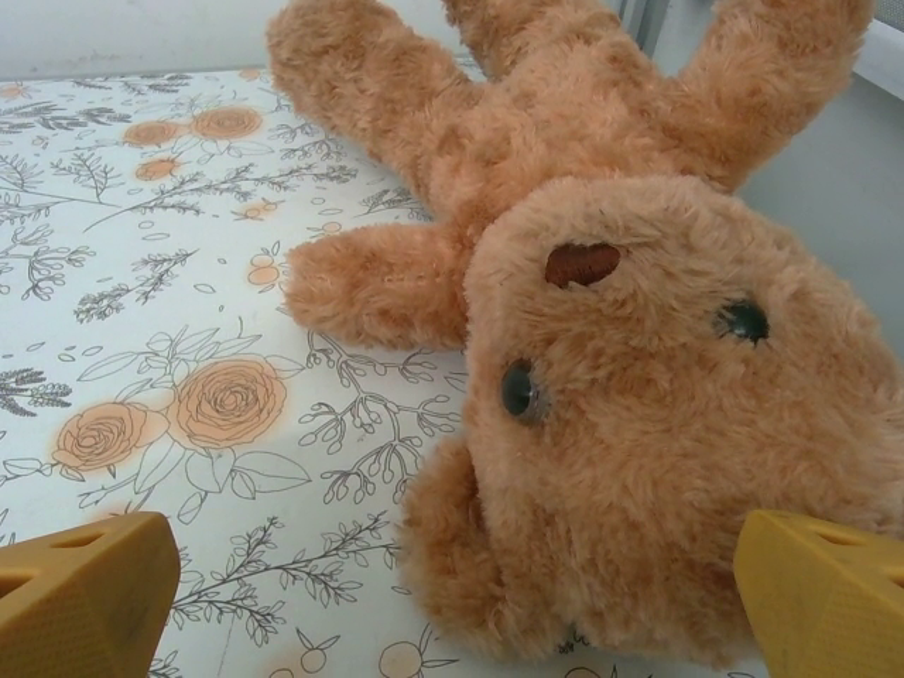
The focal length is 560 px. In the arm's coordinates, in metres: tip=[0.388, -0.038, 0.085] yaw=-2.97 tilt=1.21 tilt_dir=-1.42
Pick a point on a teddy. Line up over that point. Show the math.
Teddy: pixel (636, 396)
Spot straight below the gripper: (448, 644)
Gap right in the image ≈ 0.036 m
Gap up in the image ≈ 0.027 m
Image right, in the arm's axes = (cos(yaw), sin(yaw)) = (cos(-2.97), sin(-2.97)) = (-0.985, -0.171)
Image up, in the arm's axes = (-sin(yaw), cos(yaw)) = (0.171, -0.985)
Move = gap right · image right + gap up · image up = 0.036 · (-0.985, -0.171) + 0.027 · (0.171, -0.985) = (-0.031, -0.033) m
New position = tip + move = (0.388, -0.038) + (-0.031, -0.033) = (0.357, -0.071) m
Length of the move = √((-0.031)² + (-0.033)²) = 0.045 m
Lined up to begin with (within 0.02 m)? 0.045 ≥ 0.02, so no
